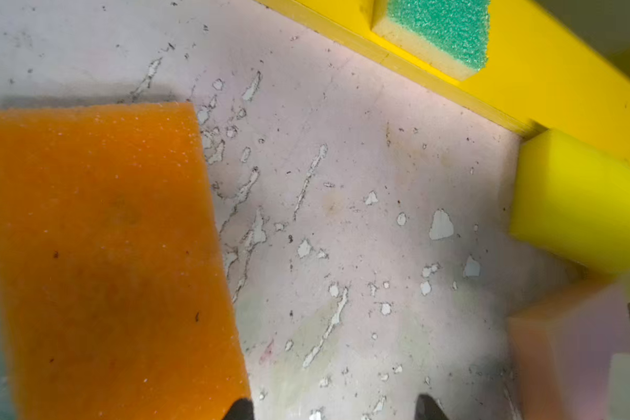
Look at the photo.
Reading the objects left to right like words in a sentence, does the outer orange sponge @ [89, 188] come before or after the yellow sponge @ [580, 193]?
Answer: Before.
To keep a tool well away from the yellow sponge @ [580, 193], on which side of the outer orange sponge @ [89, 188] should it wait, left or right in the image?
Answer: Left.
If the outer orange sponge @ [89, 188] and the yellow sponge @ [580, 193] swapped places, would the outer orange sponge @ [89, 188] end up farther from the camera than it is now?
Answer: Yes.
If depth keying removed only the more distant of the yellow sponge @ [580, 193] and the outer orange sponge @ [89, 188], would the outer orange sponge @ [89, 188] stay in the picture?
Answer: Yes.
